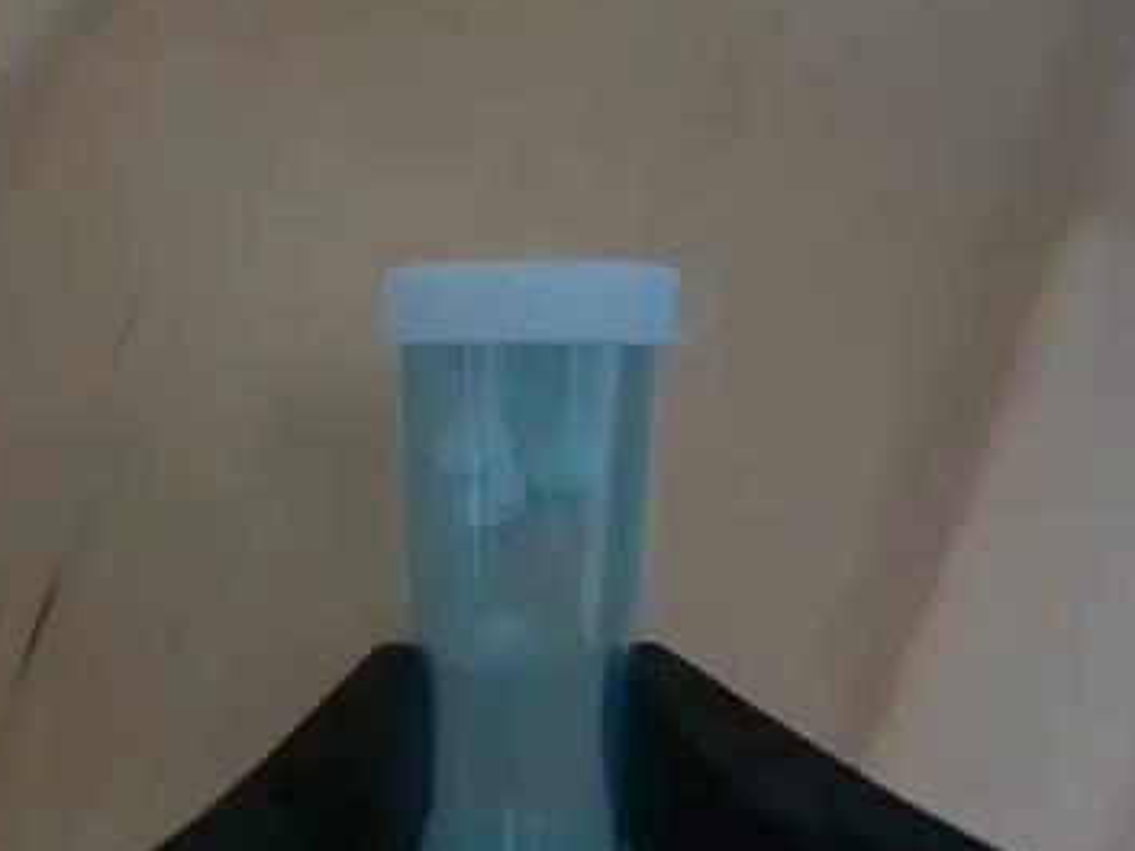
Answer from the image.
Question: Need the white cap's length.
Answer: 2.5 cm.

